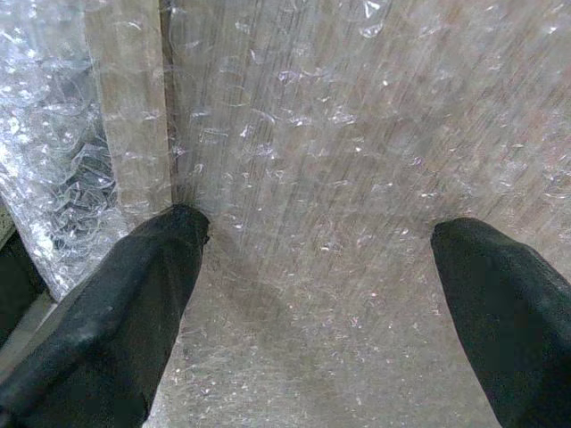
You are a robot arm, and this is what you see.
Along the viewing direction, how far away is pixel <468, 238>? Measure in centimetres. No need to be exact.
Approx. 8 cm
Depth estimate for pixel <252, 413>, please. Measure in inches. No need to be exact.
Approx. 7 in
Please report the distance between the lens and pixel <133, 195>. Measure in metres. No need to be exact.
Approx. 0.09 m
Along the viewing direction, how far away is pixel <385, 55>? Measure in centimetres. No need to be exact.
Approx. 7 cm
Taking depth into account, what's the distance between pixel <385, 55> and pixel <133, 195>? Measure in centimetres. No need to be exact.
Approx. 7 cm
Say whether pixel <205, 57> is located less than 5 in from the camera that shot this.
Yes
